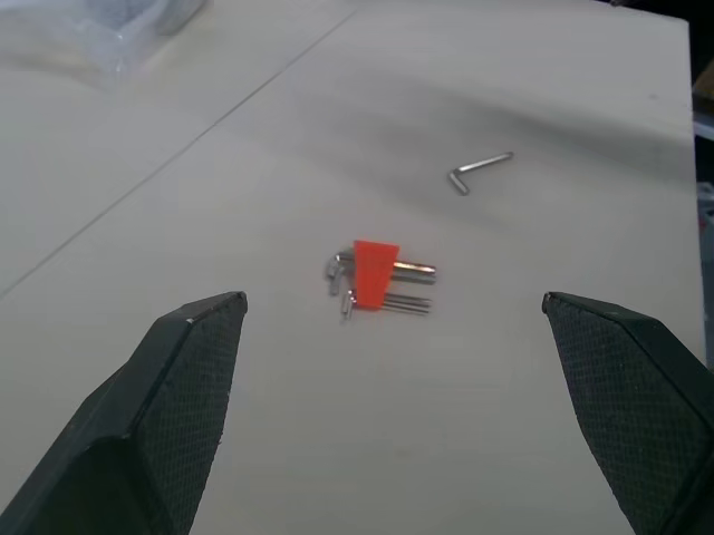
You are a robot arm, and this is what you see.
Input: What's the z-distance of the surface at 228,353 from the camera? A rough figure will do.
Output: ~9 cm
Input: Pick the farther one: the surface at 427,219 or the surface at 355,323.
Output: The surface at 427,219
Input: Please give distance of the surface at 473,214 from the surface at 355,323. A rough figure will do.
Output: ~13 cm
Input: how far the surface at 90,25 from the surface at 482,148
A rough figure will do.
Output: ~35 cm
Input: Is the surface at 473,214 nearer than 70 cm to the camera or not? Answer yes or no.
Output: Yes
